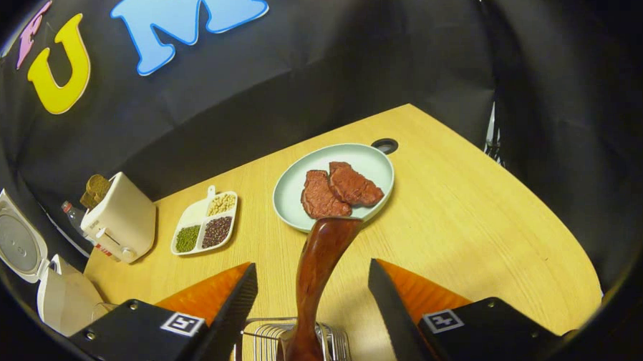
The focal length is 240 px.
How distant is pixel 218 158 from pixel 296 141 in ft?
0.71

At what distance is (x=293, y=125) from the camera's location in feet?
1.86

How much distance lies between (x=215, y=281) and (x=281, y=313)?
18.4cm

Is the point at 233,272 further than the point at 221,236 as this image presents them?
No

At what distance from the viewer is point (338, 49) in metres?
0.46

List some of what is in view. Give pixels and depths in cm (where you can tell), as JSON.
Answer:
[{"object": "small divided dish", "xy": [208, 221], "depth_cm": 42.5}, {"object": "wooden spoon", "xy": [313, 290]}, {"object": "wire chopstick holder", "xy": [338, 359]}, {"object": "bottle", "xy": [72, 214]}, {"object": "white rice cooker", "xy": [63, 297]}, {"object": "pale green plate", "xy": [296, 183], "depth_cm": 42.9}]

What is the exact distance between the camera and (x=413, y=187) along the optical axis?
334mm

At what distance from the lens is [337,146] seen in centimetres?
42.7

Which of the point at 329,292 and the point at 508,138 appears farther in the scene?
the point at 508,138

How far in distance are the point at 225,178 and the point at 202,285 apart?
0.50m

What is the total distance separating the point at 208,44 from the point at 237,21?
92mm

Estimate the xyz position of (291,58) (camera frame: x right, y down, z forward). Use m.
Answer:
(-0.068, -0.318, 0.460)

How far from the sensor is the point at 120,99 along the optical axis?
40.2 cm

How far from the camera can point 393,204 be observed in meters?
0.33

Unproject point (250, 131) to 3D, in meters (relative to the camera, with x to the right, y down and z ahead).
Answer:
(-0.180, -0.141, 0.554)

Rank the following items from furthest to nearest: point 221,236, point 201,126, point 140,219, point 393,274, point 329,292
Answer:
point 201,126
point 140,219
point 221,236
point 329,292
point 393,274

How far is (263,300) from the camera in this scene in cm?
26.7

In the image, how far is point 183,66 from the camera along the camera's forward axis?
1.354 feet
